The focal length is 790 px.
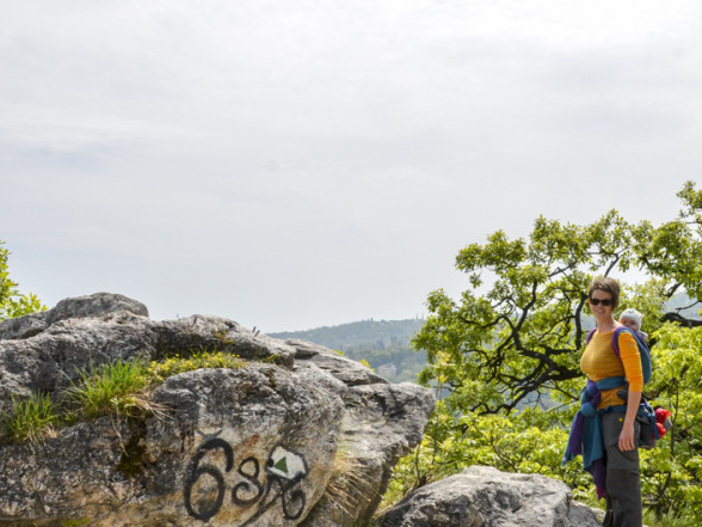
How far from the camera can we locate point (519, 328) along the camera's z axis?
2111 cm

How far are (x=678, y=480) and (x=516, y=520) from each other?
709 centimetres

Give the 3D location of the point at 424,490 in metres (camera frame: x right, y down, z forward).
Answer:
(0.66, 2.03, 6.99)

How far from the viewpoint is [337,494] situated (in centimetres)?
626

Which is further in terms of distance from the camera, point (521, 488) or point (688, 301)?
point (688, 301)

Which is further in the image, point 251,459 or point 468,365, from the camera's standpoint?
point 468,365

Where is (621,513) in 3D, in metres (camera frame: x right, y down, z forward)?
(2.51, 2.32, 7.12)

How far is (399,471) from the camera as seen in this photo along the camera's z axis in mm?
7900

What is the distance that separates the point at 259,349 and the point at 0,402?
197cm

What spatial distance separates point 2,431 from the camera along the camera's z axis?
5368 millimetres

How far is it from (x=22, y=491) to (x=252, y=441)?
150cm

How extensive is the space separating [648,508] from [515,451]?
2177 mm

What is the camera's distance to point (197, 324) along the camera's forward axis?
21.6 ft

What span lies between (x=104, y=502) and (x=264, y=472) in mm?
1086

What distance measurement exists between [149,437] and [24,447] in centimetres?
78

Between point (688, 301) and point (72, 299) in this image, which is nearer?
point (72, 299)

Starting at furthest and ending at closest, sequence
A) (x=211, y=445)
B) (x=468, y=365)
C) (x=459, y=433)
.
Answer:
(x=468, y=365) > (x=459, y=433) > (x=211, y=445)

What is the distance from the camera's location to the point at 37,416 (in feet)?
17.9

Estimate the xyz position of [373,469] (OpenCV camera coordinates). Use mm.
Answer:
(188, 1707, 6537)

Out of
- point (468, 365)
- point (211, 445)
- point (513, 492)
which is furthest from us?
point (468, 365)

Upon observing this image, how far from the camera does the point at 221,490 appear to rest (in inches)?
220

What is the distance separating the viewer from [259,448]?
5.74 metres

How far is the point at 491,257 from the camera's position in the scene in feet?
71.3
